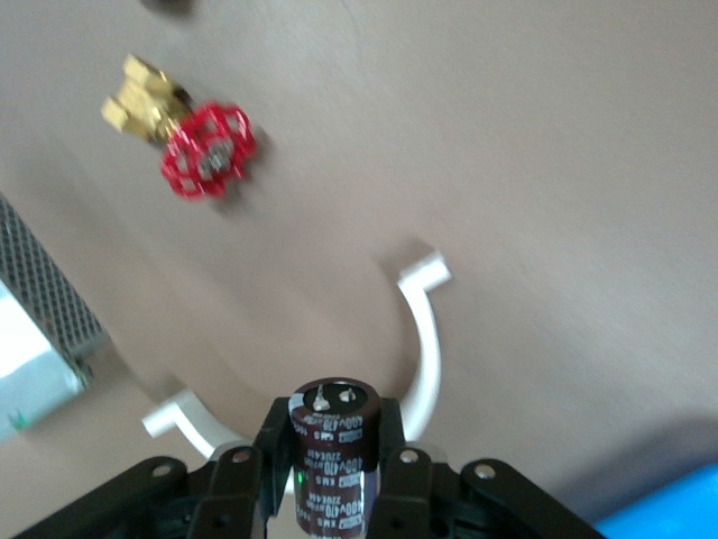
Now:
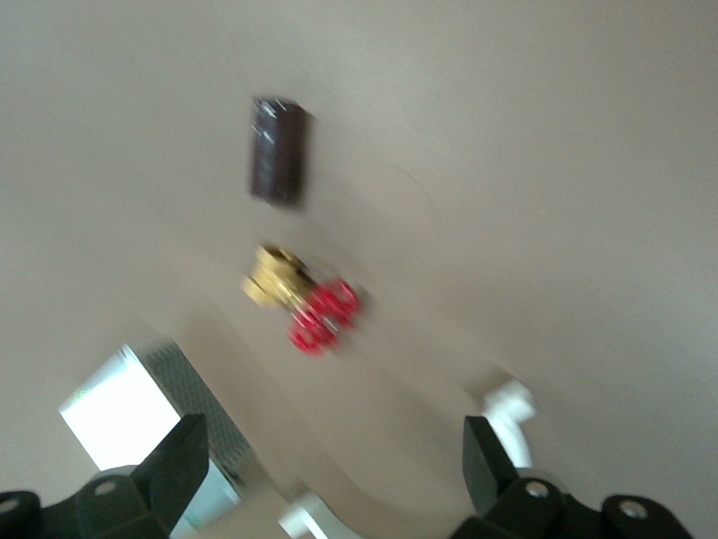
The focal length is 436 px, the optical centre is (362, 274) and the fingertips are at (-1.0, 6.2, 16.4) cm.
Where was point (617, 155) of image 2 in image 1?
out of view
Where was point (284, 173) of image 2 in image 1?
out of view
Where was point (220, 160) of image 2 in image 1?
out of view
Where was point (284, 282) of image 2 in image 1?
[157, 102]
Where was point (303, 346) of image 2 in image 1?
[177, 186]
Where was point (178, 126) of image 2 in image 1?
out of view
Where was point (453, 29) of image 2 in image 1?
out of view
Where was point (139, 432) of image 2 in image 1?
out of view
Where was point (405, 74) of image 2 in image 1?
out of view
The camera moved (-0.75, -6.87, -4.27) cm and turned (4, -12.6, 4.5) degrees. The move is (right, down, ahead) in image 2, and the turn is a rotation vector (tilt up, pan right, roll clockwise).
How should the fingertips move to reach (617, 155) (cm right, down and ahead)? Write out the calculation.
Match in image 1: out of view, so can't triangulate
Estimated depth: about 23.9 cm
Right of the camera = (x - centre x) * depth / focal length = (617 - 362) * 23.9 / 436 = 14.0 cm
Down from the camera = (y - centre y) * depth / focal length = (155 - 274) * 23.9 / 436 = -6.5 cm
Offset = (right, down, depth) - fingertips = (14.0, -6.5, 23.9) - (-1.0, 6.2, 16.4) = (15.0, -12.7, 7.5) cm
Between the fingers? no
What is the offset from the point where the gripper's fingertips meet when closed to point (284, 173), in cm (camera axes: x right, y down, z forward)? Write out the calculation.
Match in image 1: out of view, so can't triangulate
Estimated depth: about 27.8 cm
Right of the camera = (x - centre x) * depth / focal length = (284 - 362) * 27.8 / 436 = -5.0 cm
Down from the camera = (y - centre y) * depth / focal length = (173 - 274) * 27.8 / 436 = -6.4 cm
Offset = (right, down, depth) - fingertips = (-5.0, -6.4, 27.8) - (-1.0, 6.2, 16.4) = (-4.0, -12.6, 11.4) cm
Between the fingers? no
